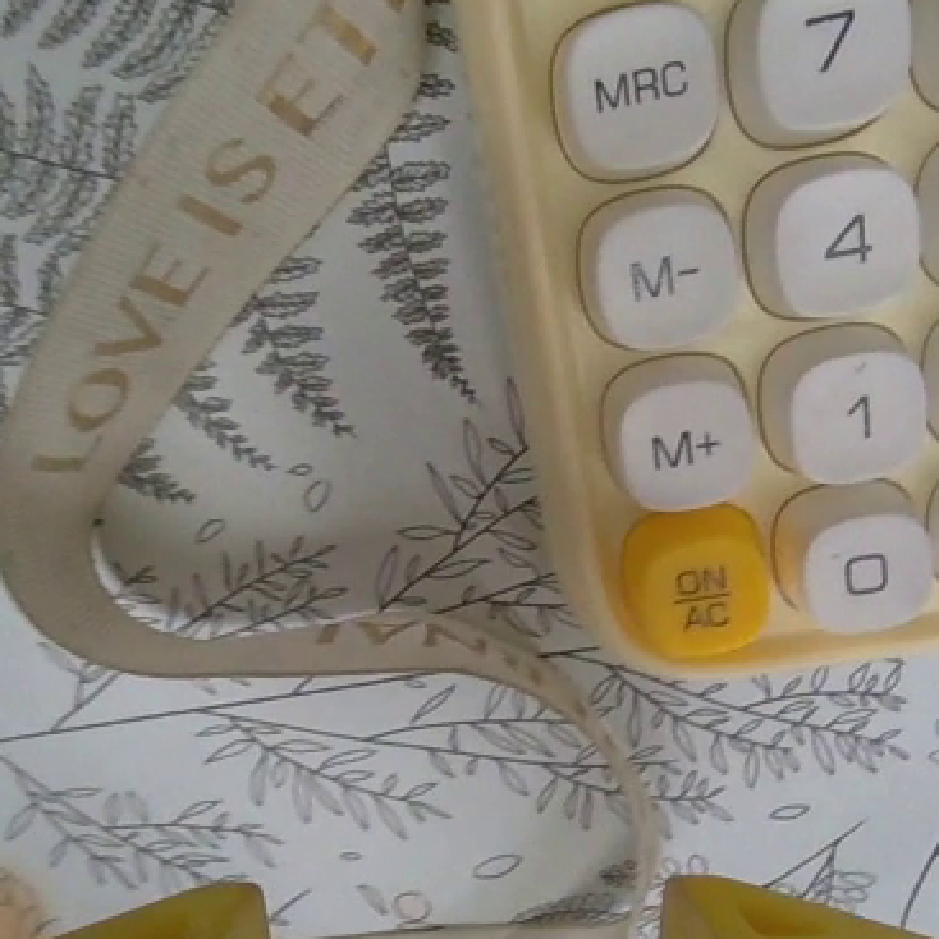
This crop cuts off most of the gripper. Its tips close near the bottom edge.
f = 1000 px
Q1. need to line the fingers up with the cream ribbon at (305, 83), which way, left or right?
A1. Left.

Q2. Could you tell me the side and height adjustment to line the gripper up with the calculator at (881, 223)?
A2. Right 43 millimeters, up 59 millimeters.

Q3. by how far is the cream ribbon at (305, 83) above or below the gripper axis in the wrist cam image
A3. Up 72 millimeters.

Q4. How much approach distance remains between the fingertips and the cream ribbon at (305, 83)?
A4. ~58 millimeters.

